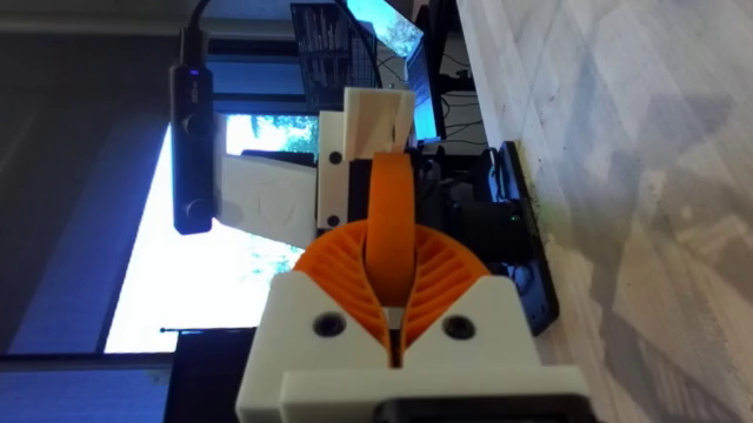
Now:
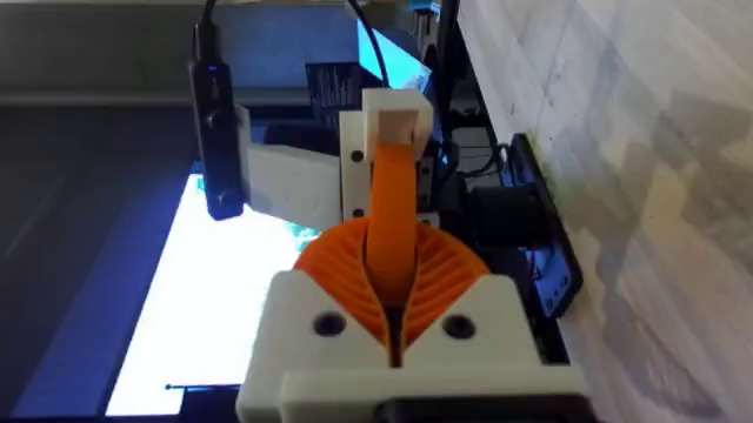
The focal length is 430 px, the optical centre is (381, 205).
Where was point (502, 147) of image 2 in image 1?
[492, 151]
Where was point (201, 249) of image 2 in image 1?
hidden
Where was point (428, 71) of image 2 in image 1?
[420, 33]
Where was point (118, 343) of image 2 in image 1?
[110, 287]
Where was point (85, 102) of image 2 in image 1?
[53, 34]
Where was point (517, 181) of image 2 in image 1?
[503, 194]
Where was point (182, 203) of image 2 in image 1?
[166, 147]
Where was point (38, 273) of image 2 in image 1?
[22, 217]
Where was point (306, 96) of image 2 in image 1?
[291, 33]
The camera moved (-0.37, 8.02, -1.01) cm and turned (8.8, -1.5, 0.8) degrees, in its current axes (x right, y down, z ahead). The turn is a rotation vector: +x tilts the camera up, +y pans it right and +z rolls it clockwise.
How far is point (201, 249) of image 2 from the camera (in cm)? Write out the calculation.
Match in image 1: hidden, so can't triangulate
Depth ≈ 253.0 cm
